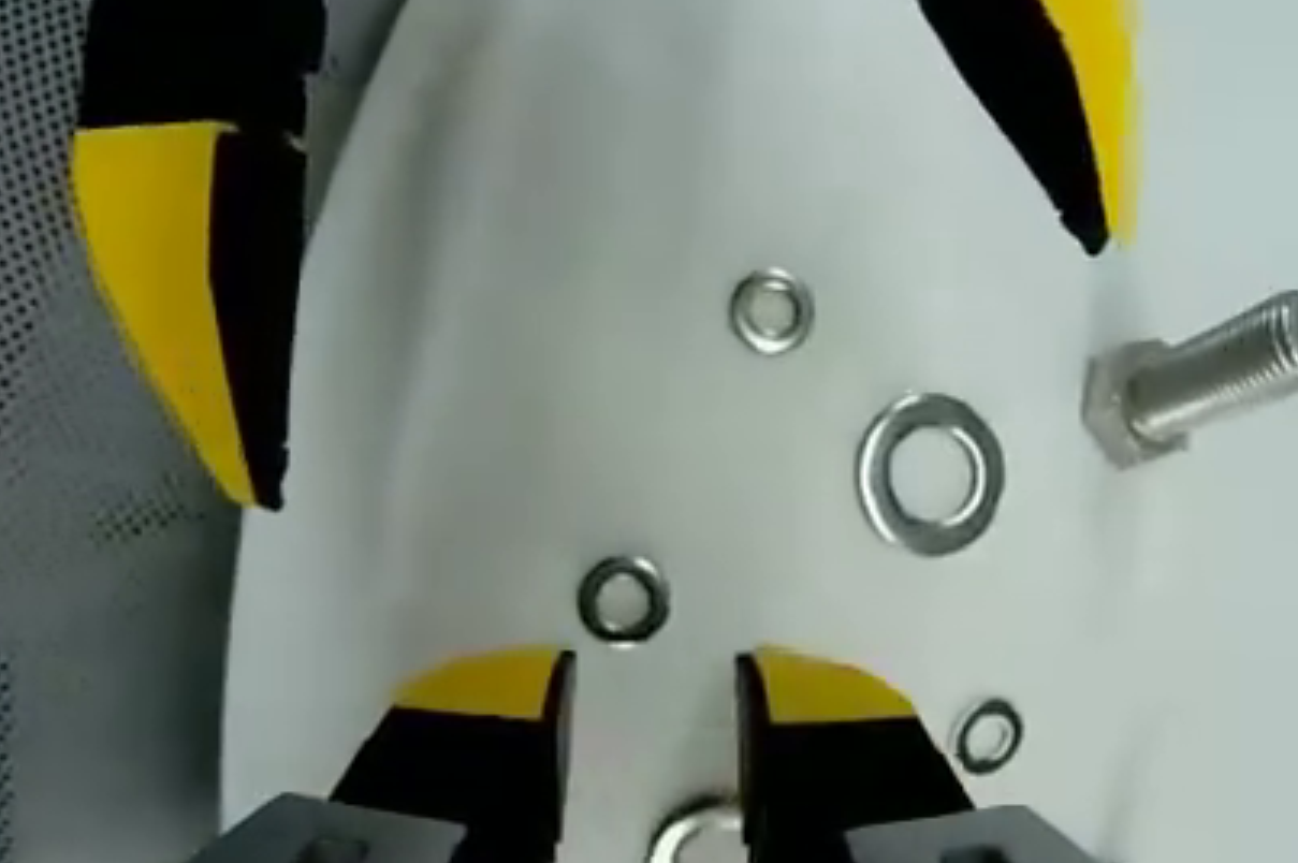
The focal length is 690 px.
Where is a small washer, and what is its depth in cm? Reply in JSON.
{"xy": [642, 629], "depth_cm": 13.6}
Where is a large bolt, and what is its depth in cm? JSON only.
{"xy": [1151, 391], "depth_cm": 12.2}
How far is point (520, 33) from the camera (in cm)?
18.0
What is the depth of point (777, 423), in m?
0.146
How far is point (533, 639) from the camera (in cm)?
13.8
